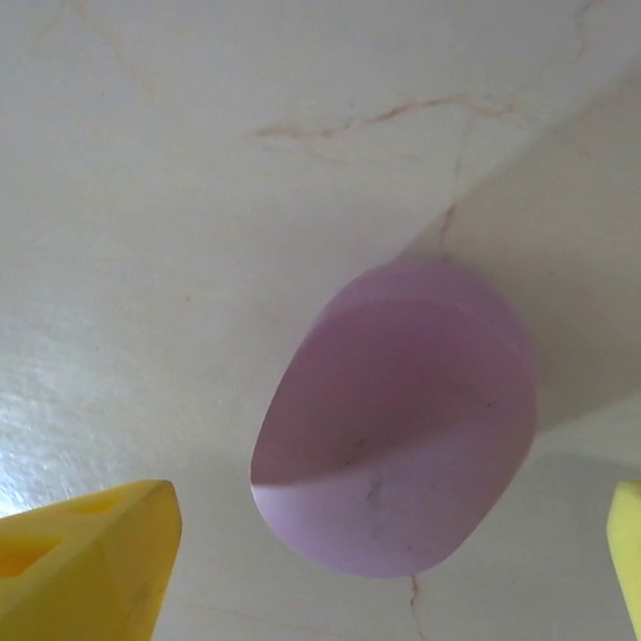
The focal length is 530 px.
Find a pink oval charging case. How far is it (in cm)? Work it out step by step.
Position in the image: (397, 433)
Edges: (295, 354), (503, 488)
Size in pixels = sqrt((503 - 295)^2 + (488 - 354)^2) = 247 px
Real size ≈ 4.0 cm
Depth = focal length * real size / size in pixels = 530 * 4.0 / 247 = 8.6 cm
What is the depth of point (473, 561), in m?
0.12
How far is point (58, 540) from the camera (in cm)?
7.0
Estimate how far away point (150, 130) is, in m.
0.09
